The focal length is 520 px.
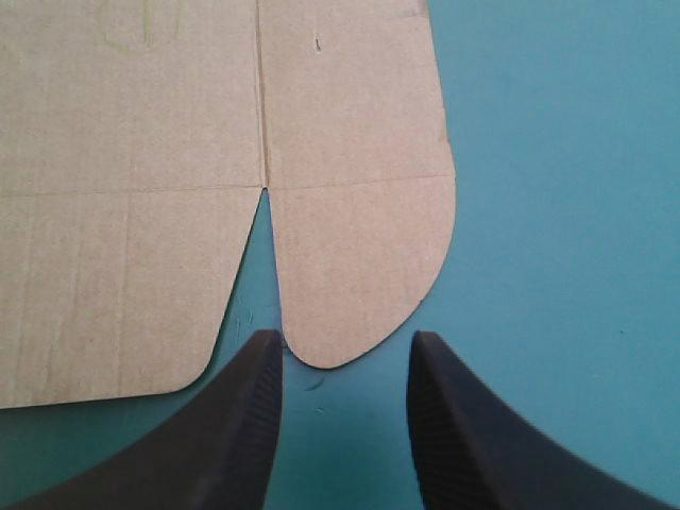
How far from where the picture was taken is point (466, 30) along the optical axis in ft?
1.026

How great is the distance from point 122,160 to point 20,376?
0.113 metres

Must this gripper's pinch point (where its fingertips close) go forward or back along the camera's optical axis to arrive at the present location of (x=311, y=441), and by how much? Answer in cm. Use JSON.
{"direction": "forward", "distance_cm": 11.2}

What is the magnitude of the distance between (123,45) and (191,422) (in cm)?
27.9

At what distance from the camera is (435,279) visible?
25.7 centimetres

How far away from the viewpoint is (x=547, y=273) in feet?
0.858

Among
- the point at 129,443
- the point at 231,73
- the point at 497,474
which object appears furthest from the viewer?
the point at 231,73

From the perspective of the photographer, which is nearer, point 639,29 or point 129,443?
point 129,443

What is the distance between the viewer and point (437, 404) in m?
0.093

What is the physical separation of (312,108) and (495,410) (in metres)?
0.232

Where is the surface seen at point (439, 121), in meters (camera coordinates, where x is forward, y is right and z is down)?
(0.291, 0.056, -0.060)

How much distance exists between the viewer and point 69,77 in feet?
0.962

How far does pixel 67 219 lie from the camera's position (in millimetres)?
263

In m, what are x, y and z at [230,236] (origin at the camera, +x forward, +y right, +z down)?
(0.265, -0.055, 0.003)

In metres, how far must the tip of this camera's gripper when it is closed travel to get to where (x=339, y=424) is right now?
0.127

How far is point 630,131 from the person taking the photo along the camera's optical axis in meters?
0.290

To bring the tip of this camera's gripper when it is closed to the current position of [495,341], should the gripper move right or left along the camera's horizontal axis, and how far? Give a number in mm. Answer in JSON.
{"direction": "right", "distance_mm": 73}

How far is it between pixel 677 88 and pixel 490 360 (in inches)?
7.61

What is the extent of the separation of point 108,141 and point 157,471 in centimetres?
24.8

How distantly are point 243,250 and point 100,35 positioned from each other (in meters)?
0.157

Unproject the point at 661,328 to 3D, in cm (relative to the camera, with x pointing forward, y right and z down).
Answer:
(25.2, 15.3, 4.7)

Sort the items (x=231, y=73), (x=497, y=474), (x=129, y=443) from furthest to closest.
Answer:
(x=231, y=73), (x=129, y=443), (x=497, y=474)

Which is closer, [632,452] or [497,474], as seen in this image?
[497,474]

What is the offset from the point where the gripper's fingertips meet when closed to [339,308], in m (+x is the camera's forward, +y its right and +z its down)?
(0.129, -0.001, 0.006)

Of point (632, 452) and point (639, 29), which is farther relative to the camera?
point (639, 29)

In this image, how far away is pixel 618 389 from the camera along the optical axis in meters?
0.243

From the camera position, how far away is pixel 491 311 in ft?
0.835
